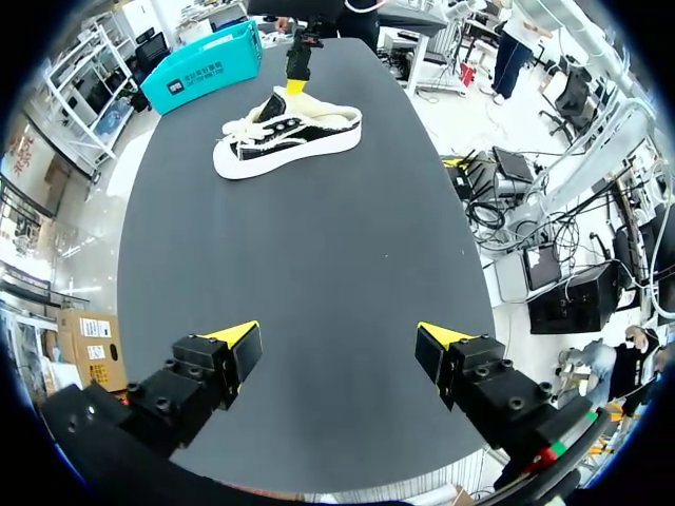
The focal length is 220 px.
Is it the case that pixel (302,267) lies farther from the camera than pixel (526,244)? Write 1 for yes and 0 for no.
Answer: 0
Estimate the camera's range to pixel (467,174). Answer in a sentence.
Answer: In this image, the depth of pixel (467,174) is roughly 108.0 cm.
Which is more close to camera, pixel (155,170) or pixel (246,122)? Answer in a sentence.
Answer: Looking at pixel (155,170) and pixel (246,122), the camera sits closer to pixel (246,122).
What's the camera's distance to pixel (242,81)? Answer in a sentence.
Answer: Seen from the camera, pixel (242,81) lies at a depth of 44.8 cm.
